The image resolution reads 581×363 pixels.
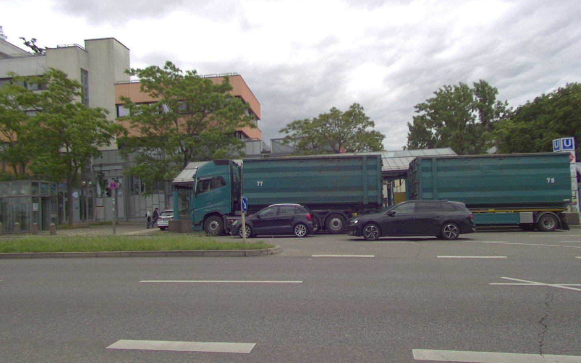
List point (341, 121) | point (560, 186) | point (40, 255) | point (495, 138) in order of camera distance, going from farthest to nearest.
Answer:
point (495, 138), point (341, 121), point (560, 186), point (40, 255)

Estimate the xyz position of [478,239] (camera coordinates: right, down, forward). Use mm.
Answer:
(6444, 1930, 13557)

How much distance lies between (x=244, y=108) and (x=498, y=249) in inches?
1150

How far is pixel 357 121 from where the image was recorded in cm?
3369

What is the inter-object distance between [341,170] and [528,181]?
28.8ft

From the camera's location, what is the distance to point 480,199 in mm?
18968

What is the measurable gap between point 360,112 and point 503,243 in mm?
23890

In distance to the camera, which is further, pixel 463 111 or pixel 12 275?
pixel 463 111

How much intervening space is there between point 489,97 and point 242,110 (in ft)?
138

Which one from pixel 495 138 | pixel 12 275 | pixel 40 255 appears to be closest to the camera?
pixel 12 275

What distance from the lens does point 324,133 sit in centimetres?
3713

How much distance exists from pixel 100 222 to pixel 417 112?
54058 millimetres

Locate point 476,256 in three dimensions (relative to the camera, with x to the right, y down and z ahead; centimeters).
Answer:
(430, 169, 919)

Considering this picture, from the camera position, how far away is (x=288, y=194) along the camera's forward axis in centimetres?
2037

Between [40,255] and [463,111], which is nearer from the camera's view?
[40,255]

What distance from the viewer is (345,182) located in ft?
65.3

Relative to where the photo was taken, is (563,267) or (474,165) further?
(474,165)

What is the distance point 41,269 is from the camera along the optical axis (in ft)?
30.6

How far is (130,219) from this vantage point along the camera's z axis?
4154 cm

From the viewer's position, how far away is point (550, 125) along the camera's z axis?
5151 centimetres

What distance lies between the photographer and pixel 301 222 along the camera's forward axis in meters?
17.4

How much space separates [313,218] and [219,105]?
72.5 feet

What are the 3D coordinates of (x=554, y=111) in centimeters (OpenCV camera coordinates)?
(3657, -944, 5487)
